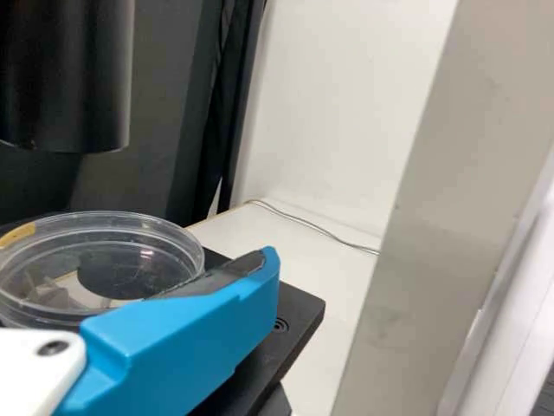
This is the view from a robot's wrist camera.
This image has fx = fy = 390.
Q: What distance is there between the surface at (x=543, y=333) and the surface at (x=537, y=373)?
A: 1.5 cm
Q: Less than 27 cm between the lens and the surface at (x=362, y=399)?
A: yes
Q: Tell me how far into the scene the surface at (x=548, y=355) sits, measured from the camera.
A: 13.5 cm
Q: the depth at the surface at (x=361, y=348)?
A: 12.7 cm
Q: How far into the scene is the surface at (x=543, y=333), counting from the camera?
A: 13.5 cm
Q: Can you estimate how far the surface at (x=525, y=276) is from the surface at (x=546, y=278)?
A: 0.7 cm
